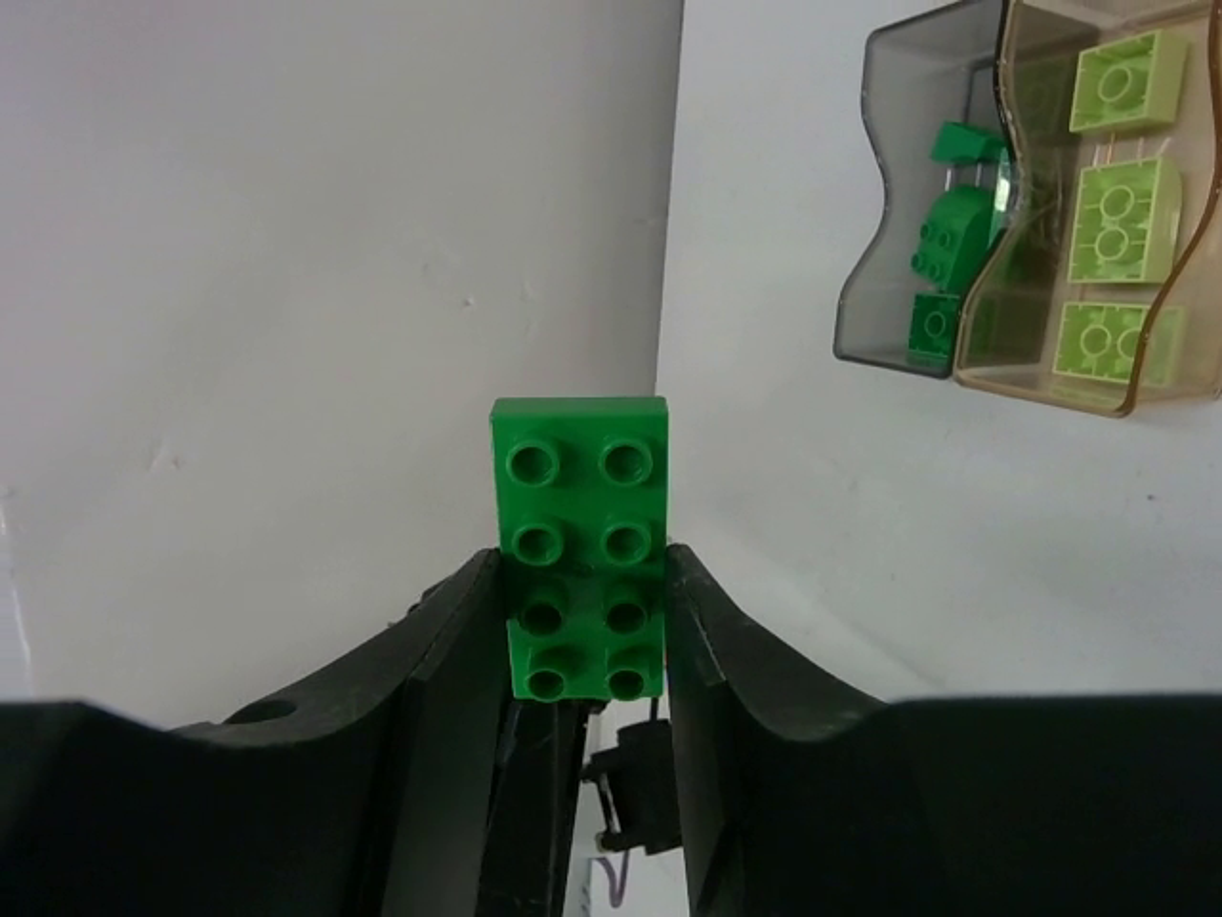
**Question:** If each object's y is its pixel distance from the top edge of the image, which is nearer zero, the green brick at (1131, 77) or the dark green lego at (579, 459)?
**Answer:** The green brick

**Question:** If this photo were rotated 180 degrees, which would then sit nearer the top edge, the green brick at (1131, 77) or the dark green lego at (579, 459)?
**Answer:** The dark green lego

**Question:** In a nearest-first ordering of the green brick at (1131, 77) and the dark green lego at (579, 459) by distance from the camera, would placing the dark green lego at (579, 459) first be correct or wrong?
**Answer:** Correct

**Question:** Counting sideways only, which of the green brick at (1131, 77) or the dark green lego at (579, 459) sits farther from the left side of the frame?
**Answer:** The green brick

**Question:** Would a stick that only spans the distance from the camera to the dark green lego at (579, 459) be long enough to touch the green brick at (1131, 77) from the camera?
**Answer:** No

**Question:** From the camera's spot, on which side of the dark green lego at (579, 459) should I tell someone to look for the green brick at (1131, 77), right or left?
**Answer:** Right

